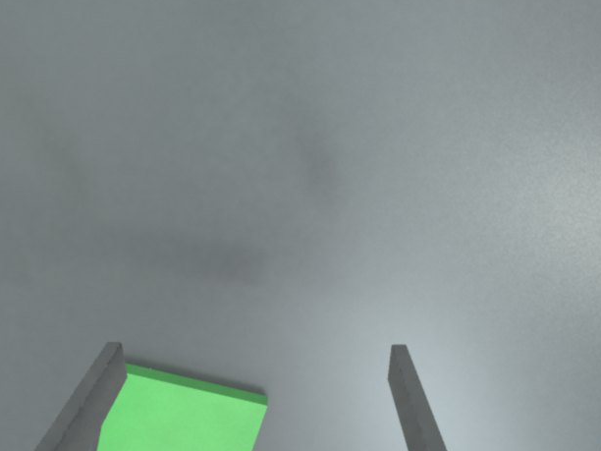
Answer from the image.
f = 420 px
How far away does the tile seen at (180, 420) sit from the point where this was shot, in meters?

0.166 meters or so.

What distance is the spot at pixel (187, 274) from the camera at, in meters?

Somewhere near 0.150 meters.

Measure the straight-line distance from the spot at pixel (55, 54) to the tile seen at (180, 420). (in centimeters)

My estimate is 13.8 centimeters.

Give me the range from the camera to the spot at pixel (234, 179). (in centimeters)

Maybe 13.9 centimeters.

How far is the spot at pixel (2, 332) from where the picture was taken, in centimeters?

Depth: 15.7 centimeters.

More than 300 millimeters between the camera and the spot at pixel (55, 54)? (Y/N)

N

